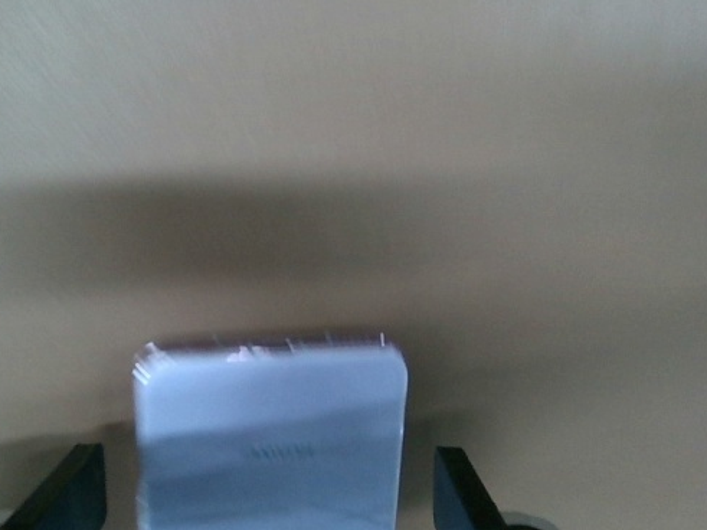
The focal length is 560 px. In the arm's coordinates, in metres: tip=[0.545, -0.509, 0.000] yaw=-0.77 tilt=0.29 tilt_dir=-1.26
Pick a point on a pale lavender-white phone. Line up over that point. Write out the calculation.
Pale lavender-white phone: at (268, 458)
Spot straight below the gripper: (270, 459)
Error right in the image: about -0.003 m
Error up in the image: about 0.007 m
Image right, in the arm's axes = (cos(yaw), sin(yaw)) = (cos(-0.77), sin(-0.77)) = (0.718, -0.696)
Image up, in the arm's axes = (-sin(yaw), cos(yaw)) = (0.696, 0.718)
Move = error right * image right + error up * image up = -0.003 * (0.718, -0.696) + 0.007 * (0.696, 0.718) = (0.003, 0.007) m
Goal = tip + move = (0.545, -0.509) + (0.003, 0.007) = (0.548, -0.502) m
Length of the move = sqrt(0.003^2 + 0.007^2) = 0.008 m
Already lined up (within 0.02 m)? 0.008 < 0.02, so yes
